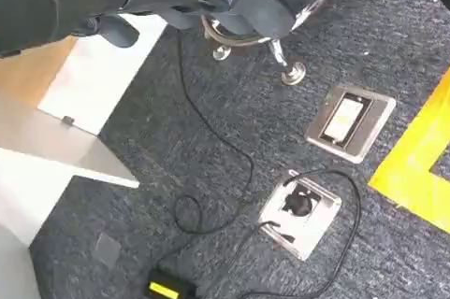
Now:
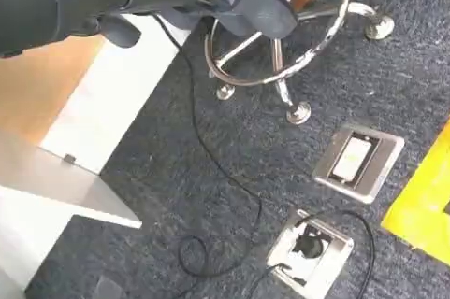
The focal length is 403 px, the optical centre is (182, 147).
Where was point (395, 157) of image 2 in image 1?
[385, 118]
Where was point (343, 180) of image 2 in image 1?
[334, 141]
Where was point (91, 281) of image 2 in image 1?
[91, 238]
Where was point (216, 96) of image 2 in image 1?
[212, 57]
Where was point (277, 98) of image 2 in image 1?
[272, 59]
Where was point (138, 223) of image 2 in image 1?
[136, 183]
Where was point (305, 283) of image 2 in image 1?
[293, 239]
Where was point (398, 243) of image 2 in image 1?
[383, 201]
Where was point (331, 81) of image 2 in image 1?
[327, 41]
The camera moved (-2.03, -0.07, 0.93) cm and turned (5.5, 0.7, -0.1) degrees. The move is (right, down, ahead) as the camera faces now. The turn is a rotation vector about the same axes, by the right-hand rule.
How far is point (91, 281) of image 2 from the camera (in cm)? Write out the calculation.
Same point in image 1: (91, 238)
Lens distortion: small
Corrected for the turn = (91, 238) rotated by (-5.5, -0.7, 0.1) degrees = (83, 280)
Shift in x = 83 − 91 = -8 px, too small to triangulate
Depth by eye ≈ 96.8 cm
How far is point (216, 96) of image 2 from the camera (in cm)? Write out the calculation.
Same point in image 1: (212, 57)
Lens distortion: small
Corrected for the turn = (212, 57) rotated by (-5.5, -0.7, 0.1) degrees = (207, 97)
Shift in x = 207 − 216 = -9 px, too small to triangulate
Depth by eye ≈ 96.3 cm
